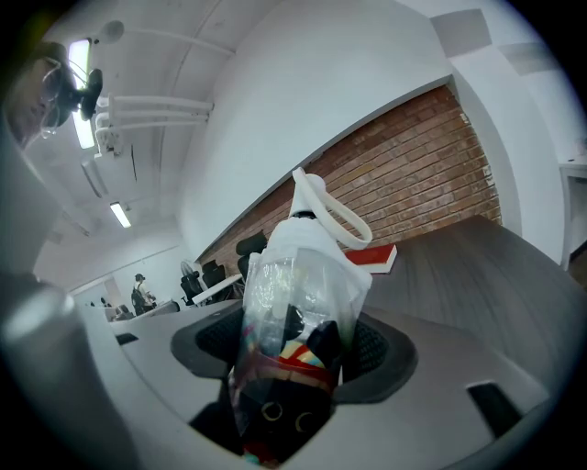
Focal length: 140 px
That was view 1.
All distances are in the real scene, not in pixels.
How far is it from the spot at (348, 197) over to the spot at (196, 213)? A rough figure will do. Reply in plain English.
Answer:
I'd say 9 feet.
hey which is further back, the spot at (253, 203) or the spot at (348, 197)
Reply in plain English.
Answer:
The spot at (253, 203) sits farther back.
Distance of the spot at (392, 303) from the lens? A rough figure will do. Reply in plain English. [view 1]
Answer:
1 foot from the camera.
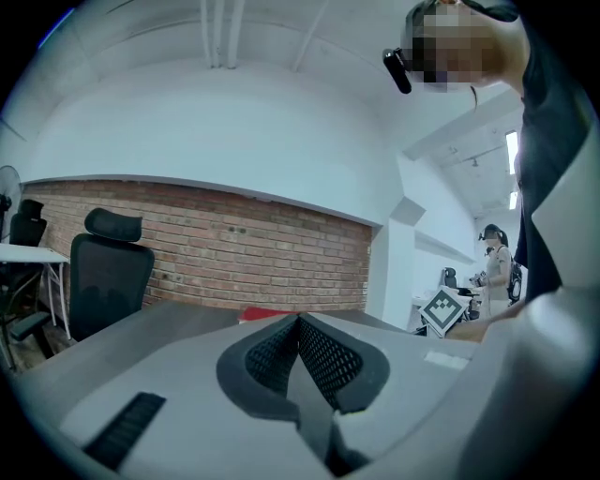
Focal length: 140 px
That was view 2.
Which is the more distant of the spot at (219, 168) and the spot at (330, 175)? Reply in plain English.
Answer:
The spot at (330, 175), it's more distant.
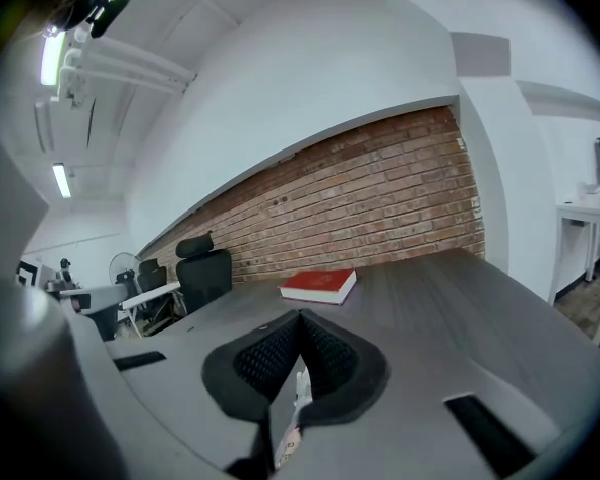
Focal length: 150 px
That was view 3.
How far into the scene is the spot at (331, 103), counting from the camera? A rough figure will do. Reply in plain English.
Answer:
I'd estimate 2 feet.
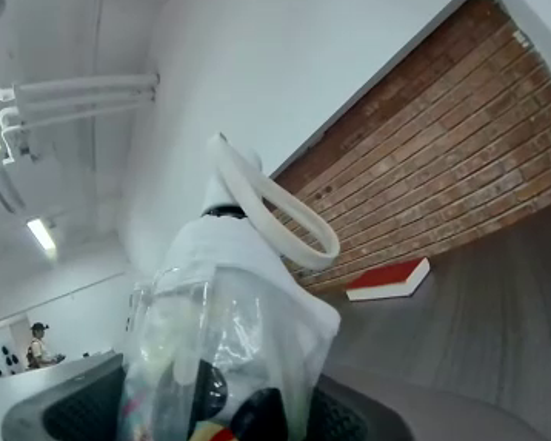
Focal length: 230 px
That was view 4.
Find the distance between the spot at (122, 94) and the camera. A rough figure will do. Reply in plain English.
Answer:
The camera is 6 feet from the spot at (122, 94).
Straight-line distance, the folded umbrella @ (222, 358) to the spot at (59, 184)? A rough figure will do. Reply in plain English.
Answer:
About 10 feet, straight-line.
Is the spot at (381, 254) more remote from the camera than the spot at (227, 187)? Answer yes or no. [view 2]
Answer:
Yes.
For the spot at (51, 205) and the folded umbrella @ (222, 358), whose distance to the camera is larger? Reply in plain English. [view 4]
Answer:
Farther: the spot at (51, 205)
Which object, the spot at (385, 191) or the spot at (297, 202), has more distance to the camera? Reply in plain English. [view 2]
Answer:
The spot at (385, 191) sits farther back.
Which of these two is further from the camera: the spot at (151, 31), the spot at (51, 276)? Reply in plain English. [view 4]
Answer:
I'd go with the spot at (51, 276).
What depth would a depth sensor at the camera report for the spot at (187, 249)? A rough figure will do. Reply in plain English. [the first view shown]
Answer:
I'd say 13 feet.
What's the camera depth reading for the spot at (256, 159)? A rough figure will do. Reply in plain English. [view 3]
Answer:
Maybe 3 feet.
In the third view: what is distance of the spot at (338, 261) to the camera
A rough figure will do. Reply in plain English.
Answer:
Approximately 3 feet.
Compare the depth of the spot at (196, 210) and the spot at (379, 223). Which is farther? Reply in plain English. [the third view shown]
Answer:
Probably the spot at (196, 210).
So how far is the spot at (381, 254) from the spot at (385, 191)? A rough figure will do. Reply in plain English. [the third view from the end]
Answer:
2 feet or so.
